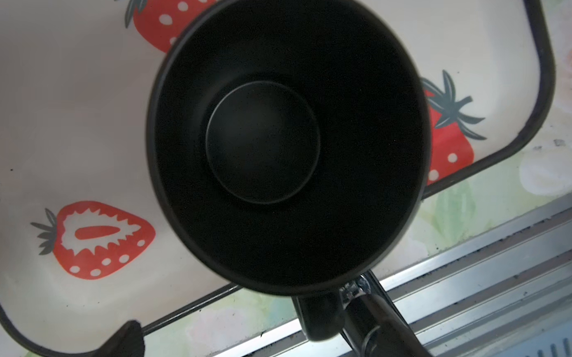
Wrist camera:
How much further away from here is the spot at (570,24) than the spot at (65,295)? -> Roughly 4.1 centimeters farther from the camera.
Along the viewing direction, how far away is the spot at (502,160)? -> Depth: 20.4 centimeters.
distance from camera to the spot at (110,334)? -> It's roughly 16.8 centimeters from the lens.
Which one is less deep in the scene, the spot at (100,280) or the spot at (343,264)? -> The spot at (343,264) sits closer.
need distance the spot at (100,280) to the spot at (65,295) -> roughly 2.3 centimeters
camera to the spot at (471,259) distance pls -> It's about 21.2 centimeters away.
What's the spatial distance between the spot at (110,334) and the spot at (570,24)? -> Looks like 35.5 centimeters.
